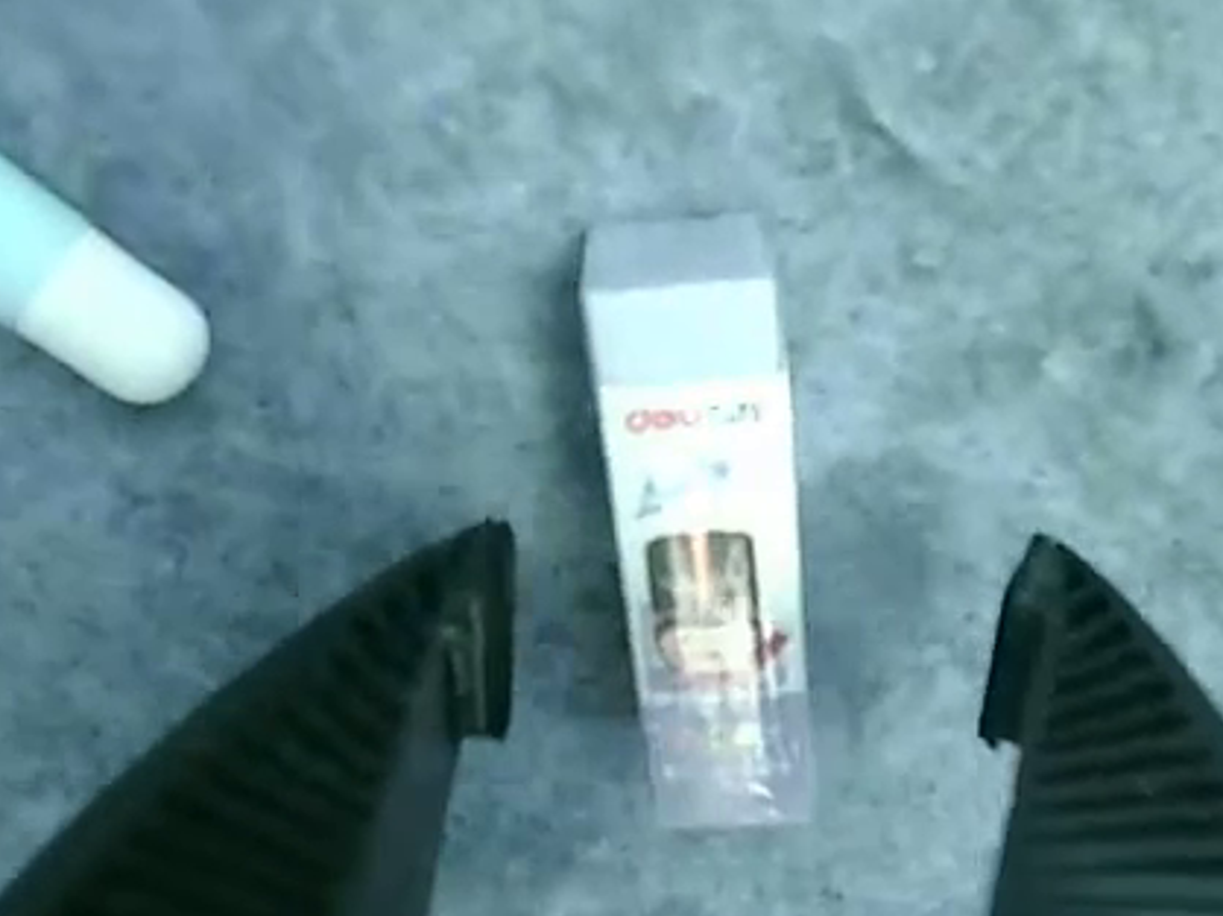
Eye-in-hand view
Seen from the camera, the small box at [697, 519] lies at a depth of 120 mm.
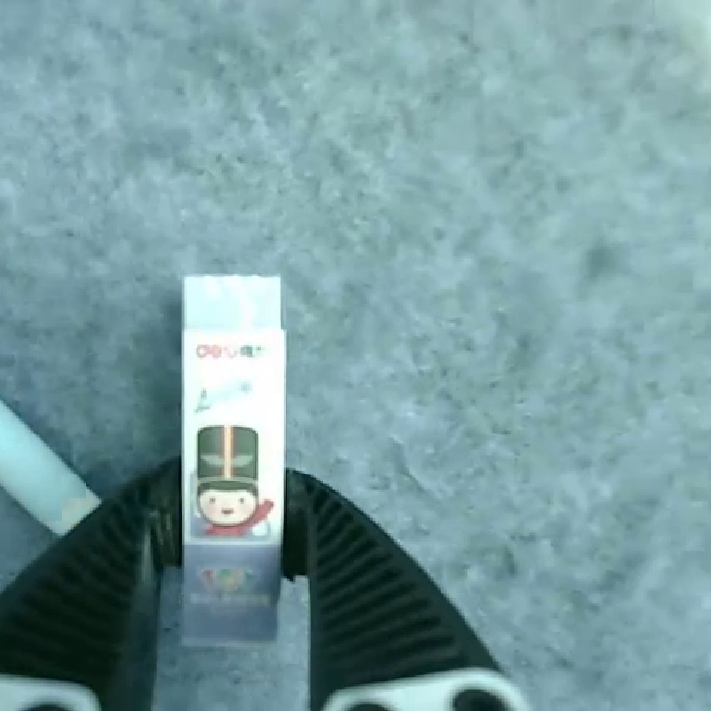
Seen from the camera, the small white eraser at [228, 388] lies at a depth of 112 mm.
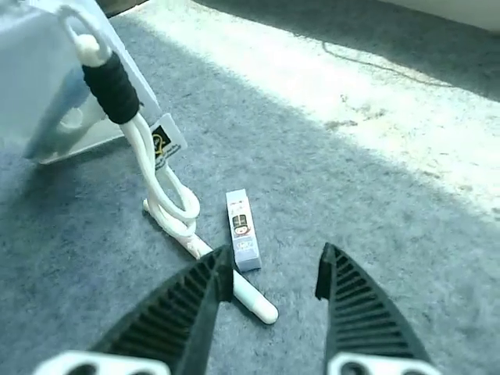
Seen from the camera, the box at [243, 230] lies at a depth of 255 mm.
